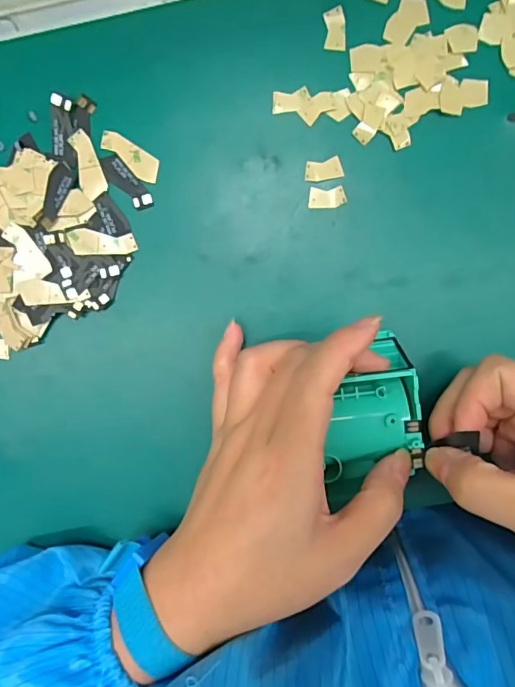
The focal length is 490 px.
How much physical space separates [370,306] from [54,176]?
0.622 feet

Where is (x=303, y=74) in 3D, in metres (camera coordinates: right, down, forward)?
(0.025, -0.146, 0.265)

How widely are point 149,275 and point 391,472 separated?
16.6 centimetres

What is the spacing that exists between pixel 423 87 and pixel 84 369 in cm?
24.3

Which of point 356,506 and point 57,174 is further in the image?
point 57,174

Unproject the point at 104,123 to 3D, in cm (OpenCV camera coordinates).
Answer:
(-8.5, -12.2, 27.1)

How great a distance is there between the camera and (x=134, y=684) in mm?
219

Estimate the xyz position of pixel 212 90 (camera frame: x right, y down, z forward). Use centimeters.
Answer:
(-2.5, -13.9, 26.9)

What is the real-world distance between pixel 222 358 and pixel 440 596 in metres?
0.149

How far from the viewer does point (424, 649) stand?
17.9 cm

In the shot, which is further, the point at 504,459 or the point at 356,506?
the point at 504,459

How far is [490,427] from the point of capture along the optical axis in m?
0.258

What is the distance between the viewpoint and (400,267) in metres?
0.266

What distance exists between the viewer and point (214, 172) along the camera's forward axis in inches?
10.65

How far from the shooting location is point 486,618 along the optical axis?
20.2cm

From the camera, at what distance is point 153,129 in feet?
0.888

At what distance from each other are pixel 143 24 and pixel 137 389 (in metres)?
0.203

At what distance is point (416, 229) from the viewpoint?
0.265m

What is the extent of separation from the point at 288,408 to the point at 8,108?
22.9 centimetres

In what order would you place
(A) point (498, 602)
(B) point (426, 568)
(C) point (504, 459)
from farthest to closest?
1. (C) point (504, 459)
2. (B) point (426, 568)
3. (A) point (498, 602)

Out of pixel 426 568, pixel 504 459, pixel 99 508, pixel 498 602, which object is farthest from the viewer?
pixel 99 508

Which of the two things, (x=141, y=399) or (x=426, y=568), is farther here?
(x=141, y=399)

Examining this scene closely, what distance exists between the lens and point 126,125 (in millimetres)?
271
